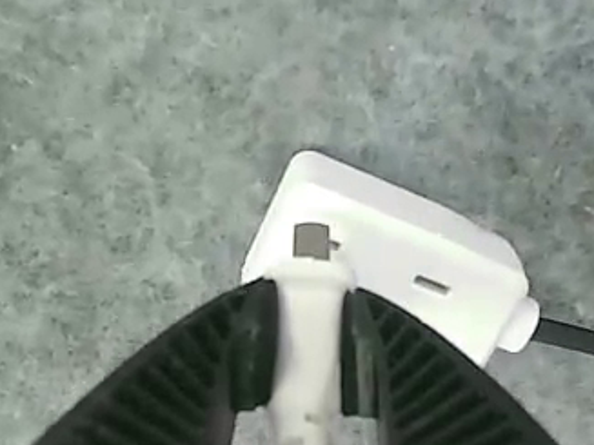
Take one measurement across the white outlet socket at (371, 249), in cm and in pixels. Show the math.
Actual size ≈ 5.7 cm
Edge pixels: (267, 212), (538, 308)
Apparent size = √((538 - 267)² + (308 - 212)²) = 288 px
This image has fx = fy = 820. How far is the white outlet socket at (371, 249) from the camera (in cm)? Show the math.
Depth = focal length · actual size / apparent size = 820 · 5.7 / 288 = 16.2 cm
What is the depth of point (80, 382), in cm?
17.6
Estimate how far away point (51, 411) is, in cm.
17.8
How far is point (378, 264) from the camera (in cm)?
15.0
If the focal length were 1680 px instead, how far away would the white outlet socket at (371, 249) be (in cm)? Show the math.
Depth = focal length · actual size / apparent size = 1680 · 5.7 / 288 = 33.2 cm
